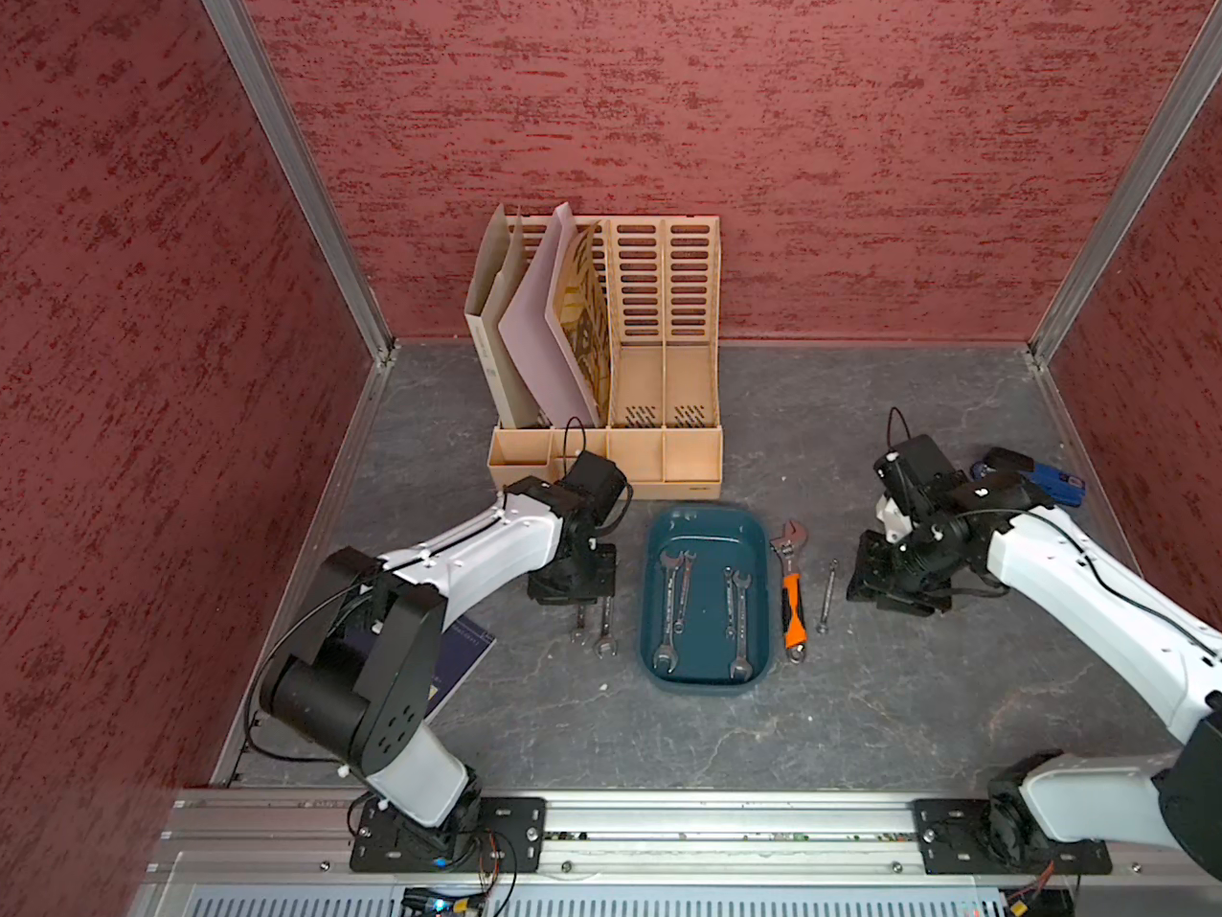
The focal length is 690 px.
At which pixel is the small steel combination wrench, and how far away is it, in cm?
(822, 628), 90.6 cm
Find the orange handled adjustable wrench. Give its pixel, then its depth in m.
(797, 630), 0.896 m
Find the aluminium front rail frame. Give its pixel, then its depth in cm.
(619, 891), 74.5 cm
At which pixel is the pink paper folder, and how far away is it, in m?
(527, 328), 0.909 m
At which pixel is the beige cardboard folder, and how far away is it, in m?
(486, 302), 0.853 m
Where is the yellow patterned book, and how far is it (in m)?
(579, 250), 0.987 m
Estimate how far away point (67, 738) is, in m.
0.633
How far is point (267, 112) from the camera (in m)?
0.911
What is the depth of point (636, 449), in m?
0.998
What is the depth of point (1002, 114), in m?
0.942
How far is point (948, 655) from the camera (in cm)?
88.9
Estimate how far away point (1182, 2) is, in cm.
83.6
